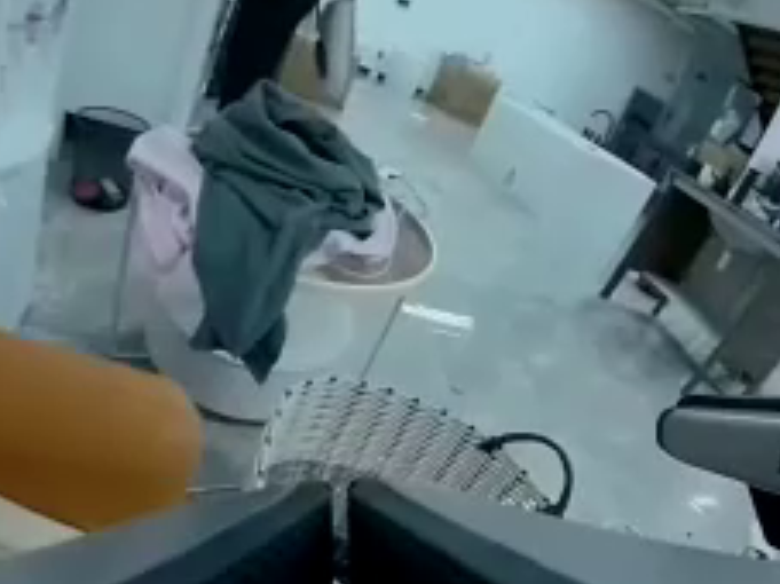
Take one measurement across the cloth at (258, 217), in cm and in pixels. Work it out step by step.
Real size ≈ 33.3 cm
Endpoints: (202, 299), (325, 121)
Apparent size = √((325 − 202)² + (299 − 121)²) = 216 px
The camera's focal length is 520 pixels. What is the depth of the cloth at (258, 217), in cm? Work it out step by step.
Depth = focal length × real size / apparent size = 520 × 33.3 / 216 = 80.2 cm
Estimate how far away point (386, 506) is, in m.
0.090
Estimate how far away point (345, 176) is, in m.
0.782
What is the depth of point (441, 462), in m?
0.654
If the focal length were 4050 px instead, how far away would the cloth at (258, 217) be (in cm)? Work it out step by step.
Depth = focal length × real size / apparent size = 4050 × 33.3 / 216 = 624.4 cm
